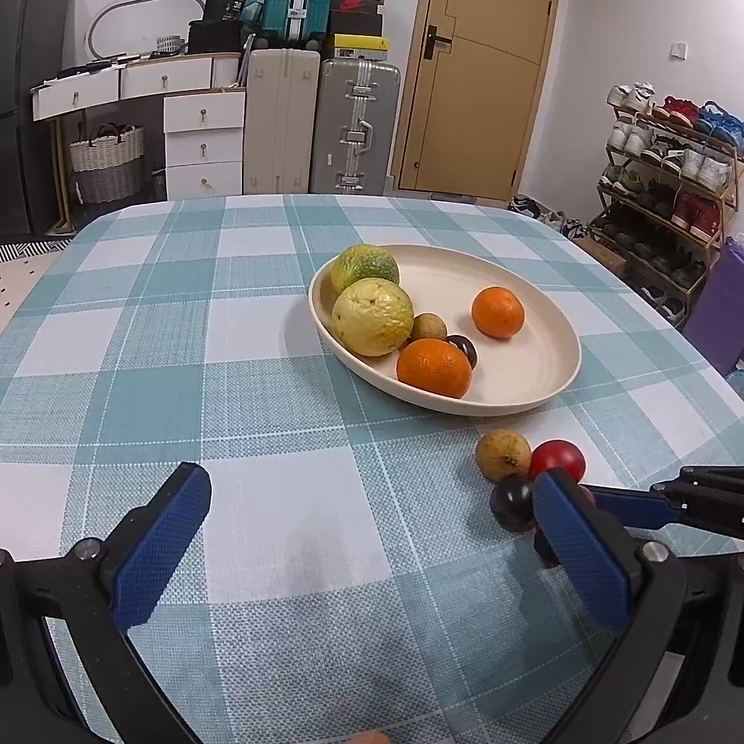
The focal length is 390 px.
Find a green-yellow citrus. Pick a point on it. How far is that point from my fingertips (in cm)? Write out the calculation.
Where the fingertips would meet: at (370, 455), depth ≈ 13.1 cm
Green-yellow citrus: at (365, 267), depth ≈ 29.4 cm
Forward = object depth − fingertip depth = 29.4 − 13.1 = 16.3 cm
Right of the fingertips ≈ -0.5 cm
Down from the fingertips ≈ -10.2 cm
Total distance = √(forward² + right² + down²) = √(16.3² + (-0.5)² + (-10.2)²) = 19.2 cm
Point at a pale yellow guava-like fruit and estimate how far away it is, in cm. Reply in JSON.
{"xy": [373, 317], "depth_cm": 24.9}
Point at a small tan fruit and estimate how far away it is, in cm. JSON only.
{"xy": [428, 327], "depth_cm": 27.8}
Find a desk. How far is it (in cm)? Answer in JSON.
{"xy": [269, 401], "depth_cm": 24.2}
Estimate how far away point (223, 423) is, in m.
0.22
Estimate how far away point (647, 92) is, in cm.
125.2
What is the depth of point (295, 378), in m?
0.26
